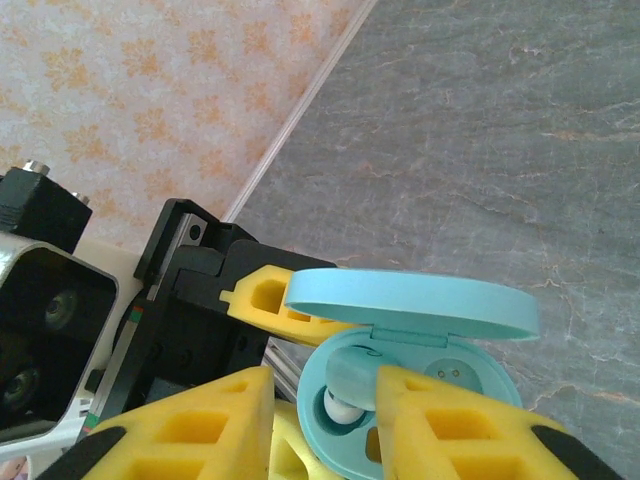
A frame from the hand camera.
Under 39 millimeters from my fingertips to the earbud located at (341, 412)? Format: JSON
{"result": true}
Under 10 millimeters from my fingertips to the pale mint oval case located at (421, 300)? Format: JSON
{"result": false}
